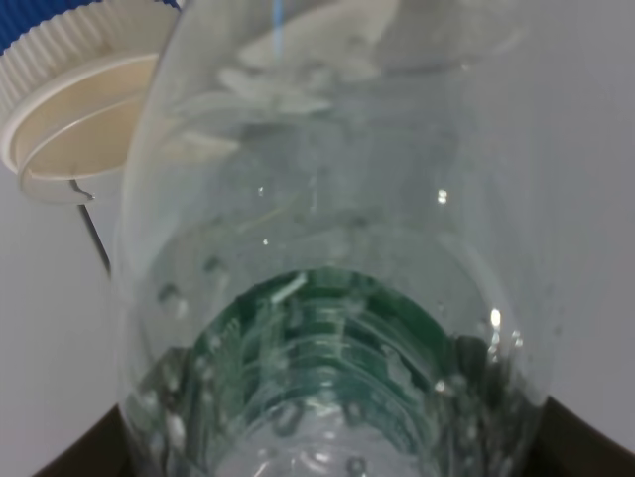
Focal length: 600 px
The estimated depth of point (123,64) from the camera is 19.3 centimeters.
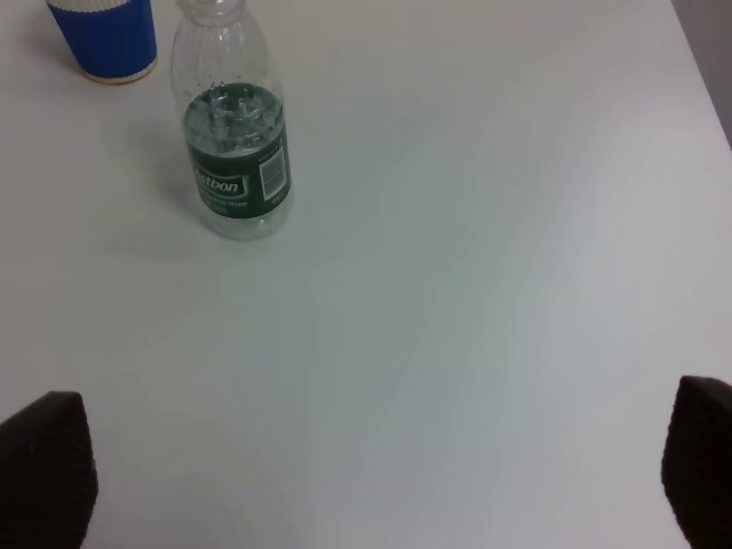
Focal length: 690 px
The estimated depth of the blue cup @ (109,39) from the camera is 50.0 centimeters.
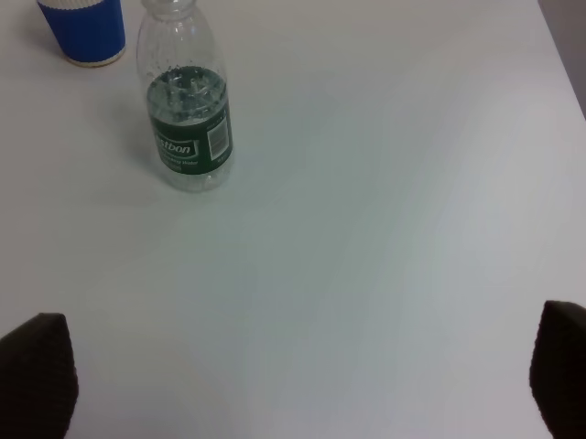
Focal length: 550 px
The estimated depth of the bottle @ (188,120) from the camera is 38.0 centimeters.
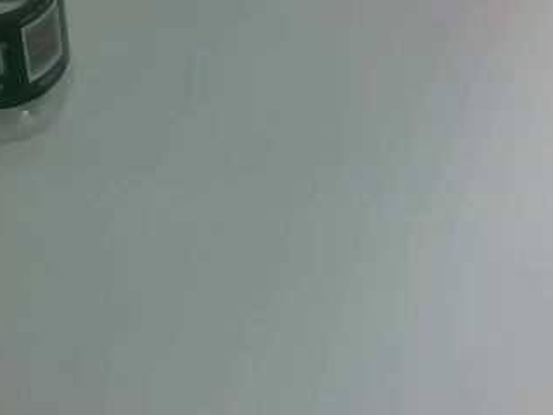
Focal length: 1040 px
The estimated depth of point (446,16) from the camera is 51.1 centimeters.
